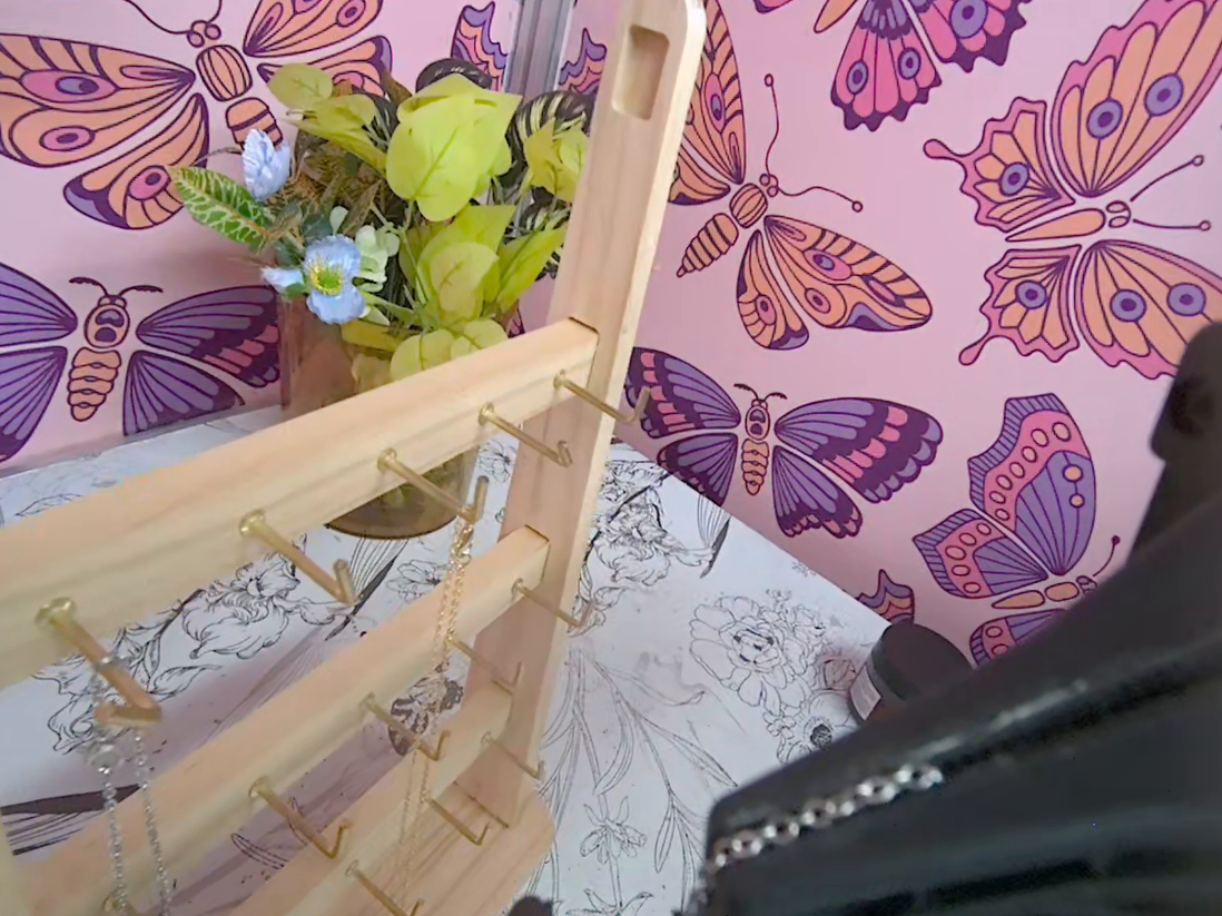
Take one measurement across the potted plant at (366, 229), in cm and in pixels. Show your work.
Actual size ≈ 19.3 cm
Opposite edges: (283, 315), (502, 92)
Size in the image = √((502 − 283)² + (315 − 92)²) = 313 px
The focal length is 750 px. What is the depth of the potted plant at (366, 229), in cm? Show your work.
Distance = focal length × actual size ÷ size in the image = 750 × 19.3 ÷ 313 = 46.2 cm
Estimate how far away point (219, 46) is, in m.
0.519
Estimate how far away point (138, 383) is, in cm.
58.7
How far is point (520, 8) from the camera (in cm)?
70.8
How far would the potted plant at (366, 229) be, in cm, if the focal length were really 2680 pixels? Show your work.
Distance = focal length × actual size ÷ size in the image = 2680 × 19.3 ÷ 313 = 165.3 cm
